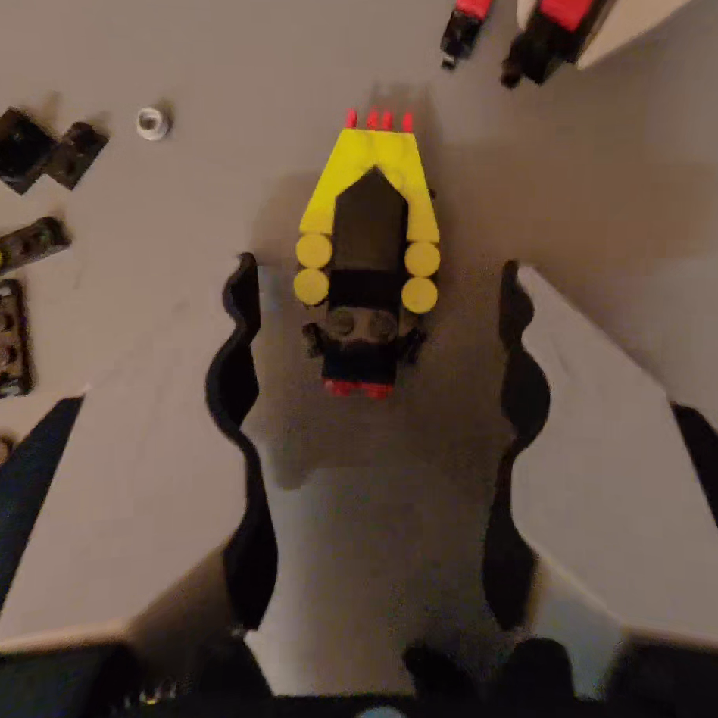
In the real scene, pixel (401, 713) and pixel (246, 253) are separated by 10.9 cm, point to point.
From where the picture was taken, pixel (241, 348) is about 10.6 cm away.
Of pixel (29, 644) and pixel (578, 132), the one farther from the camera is pixel (578, 132).
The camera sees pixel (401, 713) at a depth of 5.4 cm.
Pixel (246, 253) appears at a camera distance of 14.3 cm.
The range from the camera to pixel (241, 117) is 15.5 cm.
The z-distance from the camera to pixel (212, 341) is 10.7 cm.
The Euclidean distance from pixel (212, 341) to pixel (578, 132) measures 10.8 cm.
